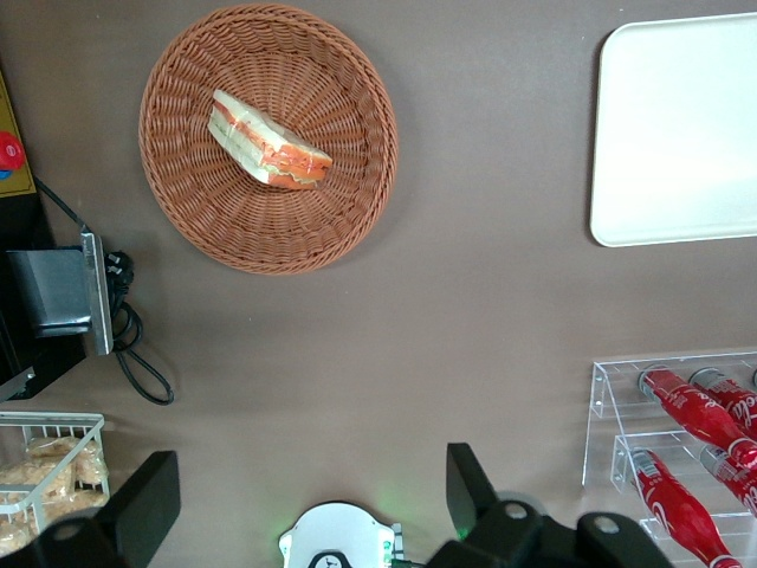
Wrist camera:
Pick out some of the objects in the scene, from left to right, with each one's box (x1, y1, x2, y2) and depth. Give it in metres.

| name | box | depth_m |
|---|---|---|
| packaged bread | [0, 457, 75, 503] | 0.631 |
| packaged bread | [27, 437, 108, 485] | 0.660 |
| packaged bread | [27, 490, 108, 536] | 0.663 |
| brown wicker basket | [140, 5, 397, 275] | 0.535 |
| wrapped sandwich | [208, 90, 332, 189] | 0.461 |
| clear acrylic rack | [582, 351, 757, 568] | 0.697 |
| white tray | [590, 13, 757, 246] | 0.578 |
| red soda bottle | [632, 448, 742, 568] | 0.498 |
| red soda bottle | [639, 367, 757, 469] | 0.571 |
| red soda bottle | [690, 368, 757, 439] | 0.602 |

